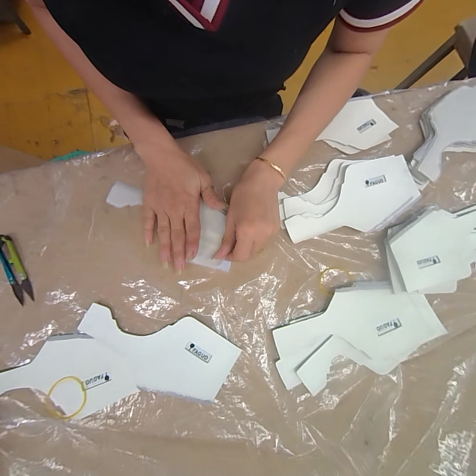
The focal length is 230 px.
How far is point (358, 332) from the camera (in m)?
0.292
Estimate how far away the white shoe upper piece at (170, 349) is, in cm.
28.6
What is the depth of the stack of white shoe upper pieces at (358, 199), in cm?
33.4
